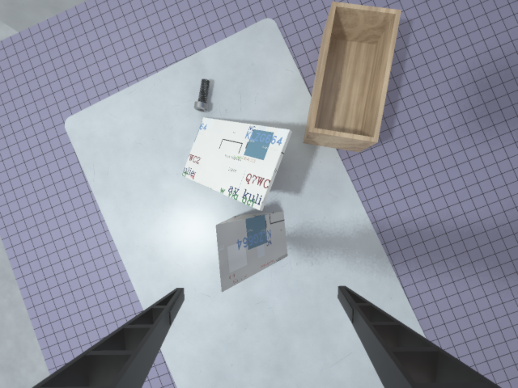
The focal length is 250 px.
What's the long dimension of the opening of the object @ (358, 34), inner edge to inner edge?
roughly 113 mm
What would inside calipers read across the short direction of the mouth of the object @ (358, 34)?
roughly 54 mm
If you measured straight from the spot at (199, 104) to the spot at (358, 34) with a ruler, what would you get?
roughly 182 mm
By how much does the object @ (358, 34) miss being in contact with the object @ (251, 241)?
roughly 79 mm
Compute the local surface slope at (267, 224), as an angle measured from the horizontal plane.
roughly 61 degrees
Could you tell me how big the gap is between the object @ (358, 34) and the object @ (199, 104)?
roughly 111 mm
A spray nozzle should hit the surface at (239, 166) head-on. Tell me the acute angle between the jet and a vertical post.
roughly 36 degrees
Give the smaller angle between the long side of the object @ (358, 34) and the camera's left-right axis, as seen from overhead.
roughly 80 degrees
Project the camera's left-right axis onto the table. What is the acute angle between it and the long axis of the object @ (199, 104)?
roughly 80 degrees
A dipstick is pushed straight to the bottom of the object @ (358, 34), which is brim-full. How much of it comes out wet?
roughly 46 mm
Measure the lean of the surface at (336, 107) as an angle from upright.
roughly 90 degrees
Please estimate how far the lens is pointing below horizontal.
roughly 86 degrees
